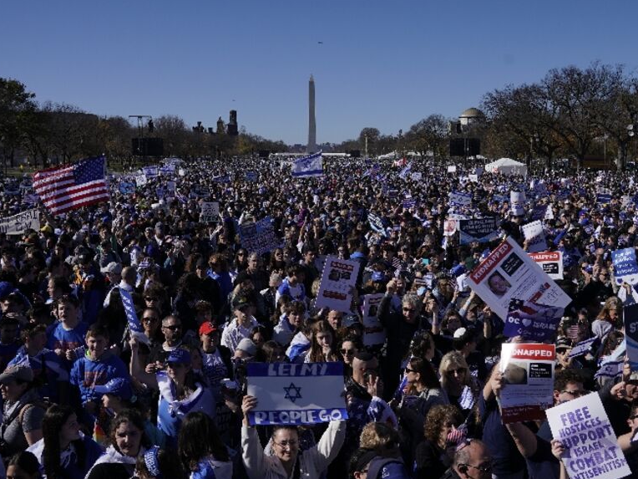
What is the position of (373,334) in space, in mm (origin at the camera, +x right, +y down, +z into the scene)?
(570, 991, 8279)

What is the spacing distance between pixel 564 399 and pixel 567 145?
231ft

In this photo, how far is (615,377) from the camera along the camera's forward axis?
6073 millimetres

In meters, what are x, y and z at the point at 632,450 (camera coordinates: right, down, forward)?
(1.87, 1.25, 4.69)

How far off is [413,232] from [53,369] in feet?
38.7

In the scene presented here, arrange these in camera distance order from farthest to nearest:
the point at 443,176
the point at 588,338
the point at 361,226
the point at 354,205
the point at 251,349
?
the point at 443,176 → the point at 354,205 → the point at 361,226 → the point at 588,338 → the point at 251,349

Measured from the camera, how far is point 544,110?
2662 inches

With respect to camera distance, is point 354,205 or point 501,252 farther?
point 354,205

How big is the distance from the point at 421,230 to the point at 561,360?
464 inches

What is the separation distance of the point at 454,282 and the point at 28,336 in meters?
6.36

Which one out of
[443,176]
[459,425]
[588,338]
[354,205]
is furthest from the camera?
[443,176]

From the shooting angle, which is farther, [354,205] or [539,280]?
[354,205]

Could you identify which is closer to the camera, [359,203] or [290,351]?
[290,351]

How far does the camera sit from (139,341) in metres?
6.35

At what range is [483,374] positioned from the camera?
7179 mm

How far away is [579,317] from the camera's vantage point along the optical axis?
8415 mm

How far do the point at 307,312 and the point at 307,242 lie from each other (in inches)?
218

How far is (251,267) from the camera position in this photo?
38.1 ft

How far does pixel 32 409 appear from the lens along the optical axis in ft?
16.3

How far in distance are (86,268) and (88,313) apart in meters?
2.08

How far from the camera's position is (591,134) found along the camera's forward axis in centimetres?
6588

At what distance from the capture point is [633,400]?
515cm

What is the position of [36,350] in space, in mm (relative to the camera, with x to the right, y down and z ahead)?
(-2294, 903, 6545)
